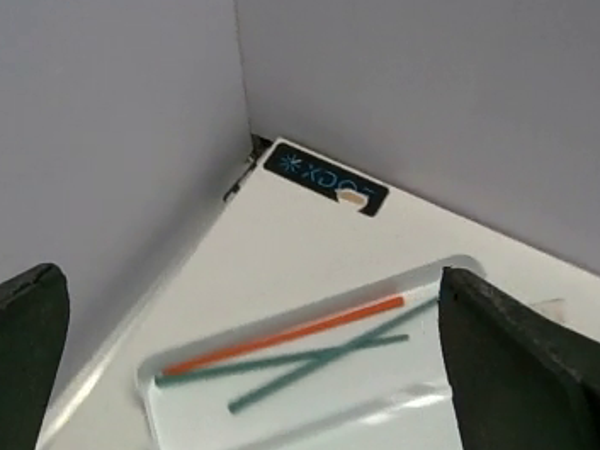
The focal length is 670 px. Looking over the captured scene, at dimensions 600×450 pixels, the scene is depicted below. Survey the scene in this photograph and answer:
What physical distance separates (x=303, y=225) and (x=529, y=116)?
19.8 cm

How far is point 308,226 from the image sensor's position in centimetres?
55.5

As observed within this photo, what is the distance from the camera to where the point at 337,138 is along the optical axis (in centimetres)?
57.2

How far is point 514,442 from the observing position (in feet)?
0.335

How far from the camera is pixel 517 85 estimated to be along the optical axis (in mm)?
439

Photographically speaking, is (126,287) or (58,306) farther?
(126,287)

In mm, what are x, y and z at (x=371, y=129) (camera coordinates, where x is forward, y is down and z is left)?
(543, -77, -58)

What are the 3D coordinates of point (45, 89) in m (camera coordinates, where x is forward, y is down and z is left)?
(0.367, -0.076, 0.143)

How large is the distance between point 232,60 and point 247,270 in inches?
6.78

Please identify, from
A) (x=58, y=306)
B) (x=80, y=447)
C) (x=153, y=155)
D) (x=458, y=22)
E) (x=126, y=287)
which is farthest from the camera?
(x=126, y=287)

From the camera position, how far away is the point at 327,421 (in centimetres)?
46.5

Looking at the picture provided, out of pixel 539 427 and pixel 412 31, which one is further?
pixel 412 31

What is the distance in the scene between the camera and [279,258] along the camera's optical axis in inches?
21.22

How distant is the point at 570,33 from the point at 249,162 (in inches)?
12.92

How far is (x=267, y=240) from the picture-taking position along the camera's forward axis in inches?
21.58

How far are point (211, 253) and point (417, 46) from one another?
22.7 cm

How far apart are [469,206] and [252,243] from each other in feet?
0.594

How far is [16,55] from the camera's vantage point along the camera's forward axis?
0.337 metres

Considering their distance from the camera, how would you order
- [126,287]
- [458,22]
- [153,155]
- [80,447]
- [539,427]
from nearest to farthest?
[539,427] < [458,22] < [80,447] < [153,155] < [126,287]

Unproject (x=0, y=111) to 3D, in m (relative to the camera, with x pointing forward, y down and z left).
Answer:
(0.345, -0.060, 0.159)

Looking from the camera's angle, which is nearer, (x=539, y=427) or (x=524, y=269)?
(x=539, y=427)

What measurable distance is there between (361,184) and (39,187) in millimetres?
276

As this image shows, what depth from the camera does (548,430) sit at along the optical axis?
0.293 feet
